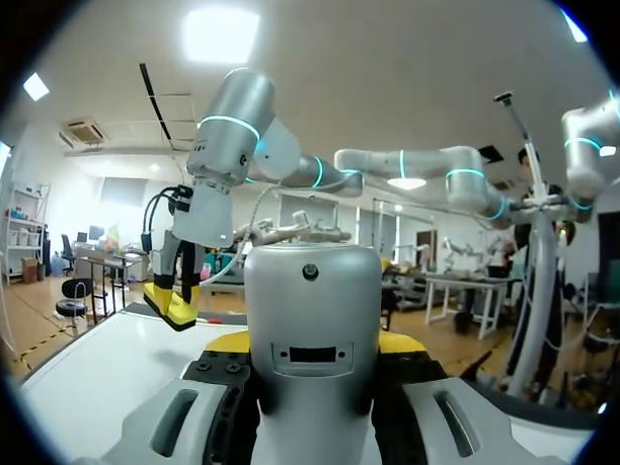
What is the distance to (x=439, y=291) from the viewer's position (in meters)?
3.756

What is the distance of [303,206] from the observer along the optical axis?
15.547 ft

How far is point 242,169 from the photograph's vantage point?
0.936 ft

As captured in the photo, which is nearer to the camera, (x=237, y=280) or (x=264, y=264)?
(x=264, y=264)

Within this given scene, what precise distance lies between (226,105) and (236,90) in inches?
1.24

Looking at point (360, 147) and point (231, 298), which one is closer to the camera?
point (360, 147)

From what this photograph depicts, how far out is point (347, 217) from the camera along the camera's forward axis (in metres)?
4.885

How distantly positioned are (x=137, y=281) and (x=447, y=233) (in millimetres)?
6929

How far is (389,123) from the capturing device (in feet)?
7.570

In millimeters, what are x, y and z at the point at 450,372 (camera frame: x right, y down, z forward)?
(1200, 1200, 1258)

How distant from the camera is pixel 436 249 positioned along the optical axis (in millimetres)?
4507

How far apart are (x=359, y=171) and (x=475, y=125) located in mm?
2469

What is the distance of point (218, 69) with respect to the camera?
152.0cm

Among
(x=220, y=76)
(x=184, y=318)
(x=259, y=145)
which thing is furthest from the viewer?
(x=220, y=76)

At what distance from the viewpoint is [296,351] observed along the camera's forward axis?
2.53 inches

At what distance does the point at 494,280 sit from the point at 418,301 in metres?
1.805

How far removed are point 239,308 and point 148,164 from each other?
137.09 inches

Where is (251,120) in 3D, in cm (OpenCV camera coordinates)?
(-8.6, -16.4, 27.4)

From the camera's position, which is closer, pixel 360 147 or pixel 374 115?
pixel 374 115

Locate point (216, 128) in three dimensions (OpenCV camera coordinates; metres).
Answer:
(-0.129, -0.143, 0.249)

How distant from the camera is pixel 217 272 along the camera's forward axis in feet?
5.405

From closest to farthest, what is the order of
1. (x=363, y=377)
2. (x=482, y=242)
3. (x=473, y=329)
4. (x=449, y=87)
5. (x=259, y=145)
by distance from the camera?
1. (x=363, y=377)
2. (x=259, y=145)
3. (x=449, y=87)
4. (x=473, y=329)
5. (x=482, y=242)

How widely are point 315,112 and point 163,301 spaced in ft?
8.567
